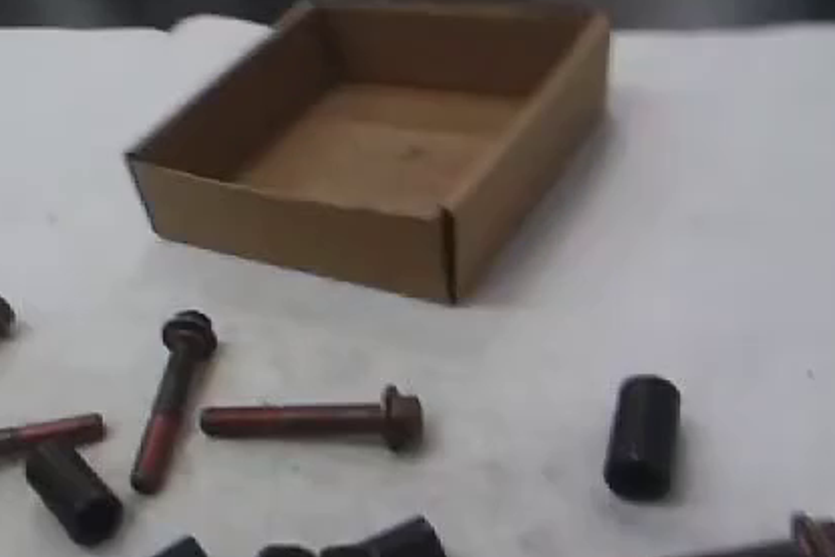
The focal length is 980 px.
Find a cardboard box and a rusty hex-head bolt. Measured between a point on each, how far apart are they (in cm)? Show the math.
Cardboard box: at (381, 143), depth ≈ 45.4 cm
Rusty hex-head bolt: at (188, 334), depth ≈ 35.4 cm
Offset across the image ≈ 11.7 cm
Depth offset = 45.4 - 35.4 = 10.0 cm
Total distance = sqrt(offset across the image^2 + depth offset^2) = sqrt(11.7^2 + 10.0^2) = 15.4 cm
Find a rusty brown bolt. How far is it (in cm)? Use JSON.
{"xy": [393, 419], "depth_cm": 30.5}
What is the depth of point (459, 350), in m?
0.341
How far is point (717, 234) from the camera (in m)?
0.363
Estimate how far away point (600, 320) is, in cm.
33.9
